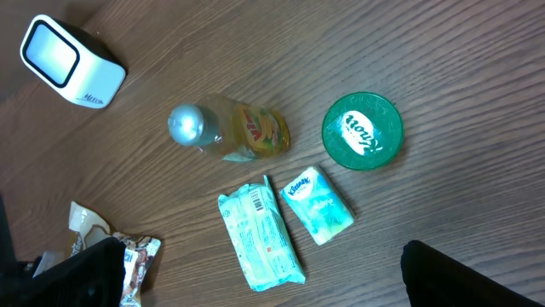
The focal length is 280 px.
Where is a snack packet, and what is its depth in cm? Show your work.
Pixel: (249, 208)
Endpoints: (241, 187), (277, 284)
Apparent size = sqrt((277 - 241)^2 + (284 - 187)^2) = 103 px
True size: about 12.2 cm
Distance from the camera = focal length * true size / apparent size = 280 * 12.2 / 103 = 33.2 cm
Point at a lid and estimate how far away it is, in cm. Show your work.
Pixel: (362, 126)
Endpoints: (322, 131), (403, 131)
Apparent size = 403 - 322 = 81 px
True size: about 6.3 cm
Distance from the camera = focal length * true size / apparent size = 280 * 6.3 / 81 = 21.8 cm
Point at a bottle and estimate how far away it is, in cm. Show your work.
Pixel: (239, 132)
Endpoints: (221, 158), (238, 101)
Apparent size = sqrt((238 - 221)^2 + (158 - 101)^2) = 59 px
True size: about 5.2 cm
Distance from the camera = focal length * true size / apparent size = 280 * 5.2 / 59 = 24.7 cm
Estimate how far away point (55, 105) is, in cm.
53.2
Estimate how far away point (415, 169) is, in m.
0.28
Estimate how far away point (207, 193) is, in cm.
38.9
